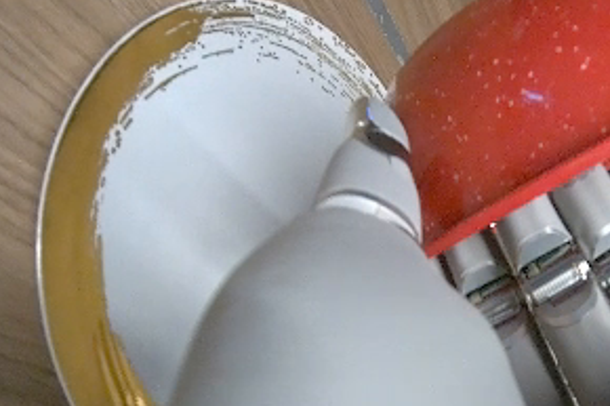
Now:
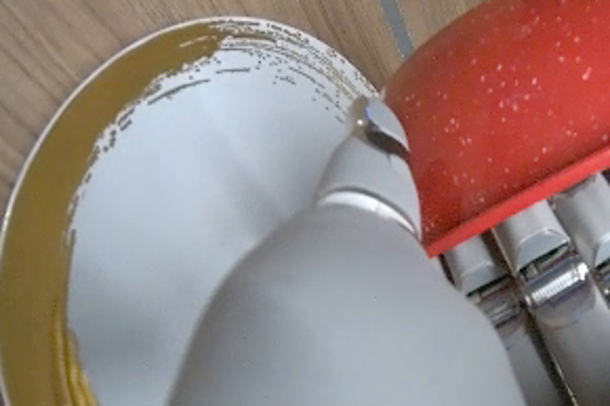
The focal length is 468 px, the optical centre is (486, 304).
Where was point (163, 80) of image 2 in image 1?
[154, 73]
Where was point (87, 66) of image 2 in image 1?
[79, 69]
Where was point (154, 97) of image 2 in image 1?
[149, 91]
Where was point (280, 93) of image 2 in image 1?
[265, 71]
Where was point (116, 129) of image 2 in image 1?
[120, 129]
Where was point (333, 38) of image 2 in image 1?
[305, 4]
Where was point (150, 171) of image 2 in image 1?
[158, 167]
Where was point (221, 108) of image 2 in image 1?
[213, 93]
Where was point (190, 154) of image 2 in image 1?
[192, 145]
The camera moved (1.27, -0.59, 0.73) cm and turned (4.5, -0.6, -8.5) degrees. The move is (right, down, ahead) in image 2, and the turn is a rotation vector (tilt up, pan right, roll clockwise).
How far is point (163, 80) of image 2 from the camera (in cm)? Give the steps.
Same point in image 1: (154, 73)
Lens distortion: small, but non-square pixels can throw off triangulation
Estimated depth ~ 19.2 cm
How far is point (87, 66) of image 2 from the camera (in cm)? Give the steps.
Same point in image 1: (79, 69)
Lens distortion: small, but non-square pixels can throw off triangulation
Estimated depth ~ 17.5 cm
